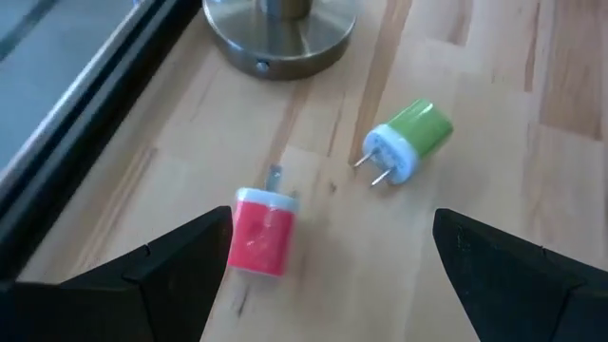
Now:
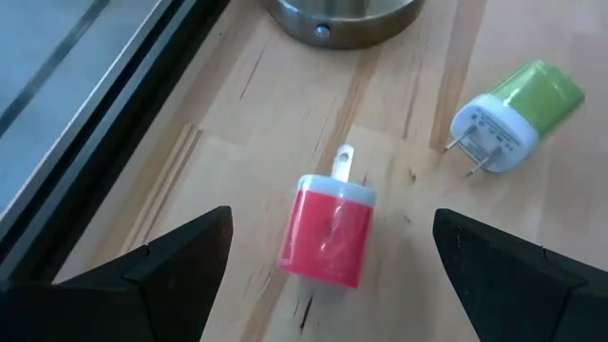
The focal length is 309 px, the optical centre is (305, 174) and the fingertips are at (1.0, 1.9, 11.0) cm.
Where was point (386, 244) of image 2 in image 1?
[312, 242]
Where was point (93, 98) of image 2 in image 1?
[58, 113]
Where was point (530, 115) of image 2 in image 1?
[414, 141]
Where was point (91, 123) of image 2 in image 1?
[56, 137]
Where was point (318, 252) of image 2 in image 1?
[249, 249]
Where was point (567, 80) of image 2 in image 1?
[440, 115]
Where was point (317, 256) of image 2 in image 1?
[249, 252]
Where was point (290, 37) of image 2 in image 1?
[235, 68]
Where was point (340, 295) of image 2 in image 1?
[273, 285]
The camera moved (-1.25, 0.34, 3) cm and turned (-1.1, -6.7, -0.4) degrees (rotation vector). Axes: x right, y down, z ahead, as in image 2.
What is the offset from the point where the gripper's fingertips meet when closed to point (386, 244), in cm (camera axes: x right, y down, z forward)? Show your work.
Same point in image 1: (312, 242)
Lens distortion: small
Corrected for the turn = (312, 242) rotated by (1.1, 6.7, 0.4) degrees = (348, 237)
Disparity in x = 348 - 386 = -38 px
Pixels from centre = 348 - 305 = 43 px
Depth = (focal length * move right - pixels from centre * move ahead) / disparity = (309 * (-1.25) - 43 * 3) / (-38) = (-386.25 - 129) / (-38) = -515.25 / (-38) = 13.6 cm
Right of the camera = (x - centre x) * depth / focal length = (386 - 305) * 13.6 / 309 = 3.6 cm
Down from the camera = (y - centre y) * depth / focal length = (244 - 174) * 13.6 / 309 = 3.1 cm
Offset = (right, down, depth) - fingertips = (3.6, 3.1, 13.6) - (1.0, 1.9, 11.0) = (2.6, 1.2, 2.6) cm
Would the fingertips close on that exact spot? no
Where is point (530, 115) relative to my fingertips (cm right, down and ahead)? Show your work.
Same point in image 1: (414, 141)
Lens distortion: small
Corrected for the turn = (414, 141) rotated by (1.1, 6.7, 0.4) degrees = (457, 134)
Disparity in x = 457 - 530 = -73 px
Pixels from centre = 457 - 305 = 152 px
Depth = (focal length * move right - pixels from centre * move ahead) / disparity = (309 * (-1.25) - 152 * 3) / (-73) = (-386.25 - 456) / (-73) = -842.25 / (-73) = 11.5 cm
Right of the camera = (x - centre x) * depth / focal length = (530 - 305) * 11.5 / 309 = 8.4 cm
Down from the camera = (y - centre y) * depth / focal length = (115 - 174) * 11.5 / 309 = -2.2 cm
Offset = (right, down, depth) - fingertips = (8.4, -2.2, 11.5) - (1.0, 1.9, 11.0) = (7.4, -4.1, 0.5) cm
Would the fingertips close on that exact spot? no
